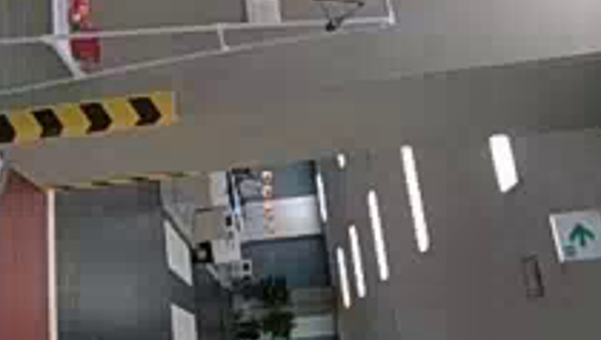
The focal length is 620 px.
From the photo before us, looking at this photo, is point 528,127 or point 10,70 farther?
point 528,127

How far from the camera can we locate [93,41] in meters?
2.162

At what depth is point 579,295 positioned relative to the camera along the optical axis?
141.62 inches

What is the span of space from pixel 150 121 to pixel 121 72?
0.689 ft

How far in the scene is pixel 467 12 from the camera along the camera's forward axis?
2.377m

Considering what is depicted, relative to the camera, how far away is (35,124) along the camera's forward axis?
7.360 ft

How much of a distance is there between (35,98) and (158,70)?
480 mm

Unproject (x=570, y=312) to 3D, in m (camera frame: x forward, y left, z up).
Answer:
(3.717, -1.472, -0.800)

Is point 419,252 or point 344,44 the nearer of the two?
point 344,44

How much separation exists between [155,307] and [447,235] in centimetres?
276.1

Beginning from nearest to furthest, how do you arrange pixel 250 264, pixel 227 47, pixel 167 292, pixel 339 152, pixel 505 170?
1. pixel 227 47
2. pixel 339 152
3. pixel 505 170
4. pixel 167 292
5. pixel 250 264

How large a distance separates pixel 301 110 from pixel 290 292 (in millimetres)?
8827

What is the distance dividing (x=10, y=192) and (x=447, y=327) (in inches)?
183.55

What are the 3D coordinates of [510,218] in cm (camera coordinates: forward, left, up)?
(443.2, -137.0, -33.0)

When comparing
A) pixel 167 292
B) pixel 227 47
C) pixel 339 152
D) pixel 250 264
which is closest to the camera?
pixel 227 47

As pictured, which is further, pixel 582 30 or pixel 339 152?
pixel 339 152

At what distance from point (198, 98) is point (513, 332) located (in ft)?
10.664

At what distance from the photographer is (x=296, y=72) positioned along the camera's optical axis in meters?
2.299

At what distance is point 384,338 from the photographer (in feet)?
29.343

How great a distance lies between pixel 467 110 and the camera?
8.828 ft

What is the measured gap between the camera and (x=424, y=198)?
256.83 inches

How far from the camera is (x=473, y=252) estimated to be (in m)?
5.252

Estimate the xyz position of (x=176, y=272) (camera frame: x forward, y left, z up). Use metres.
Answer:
(7.140, 1.471, -1.210)
